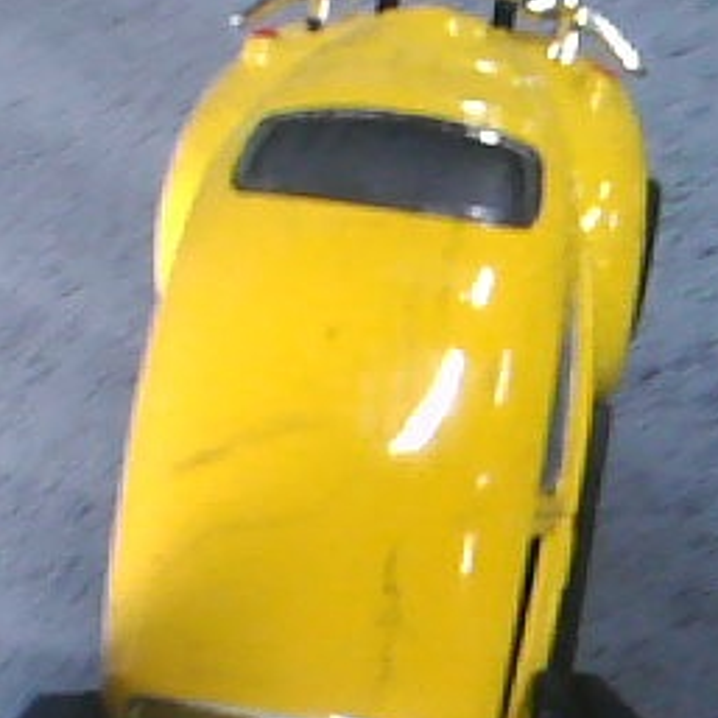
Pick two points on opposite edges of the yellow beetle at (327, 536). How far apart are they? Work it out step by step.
Real size ≈ 3.7 cm
Endpoints: (121, 504), (571, 576)
Apparent size = √((571 − 121)² + (576 − 504)²) = 456 px
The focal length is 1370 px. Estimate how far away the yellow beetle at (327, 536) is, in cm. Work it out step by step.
Depth = focal length × real size ÷ apparent size = 1370 × 3.7 ÷ 456 = 11.1 cm
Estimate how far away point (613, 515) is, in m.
0.310
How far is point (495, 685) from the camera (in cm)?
10.7
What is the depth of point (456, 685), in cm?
10.6
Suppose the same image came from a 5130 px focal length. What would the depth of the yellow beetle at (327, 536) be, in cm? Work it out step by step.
Depth = focal length × real size ÷ apparent size = 5130 × 3.7 ÷ 456 = 41.6 cm
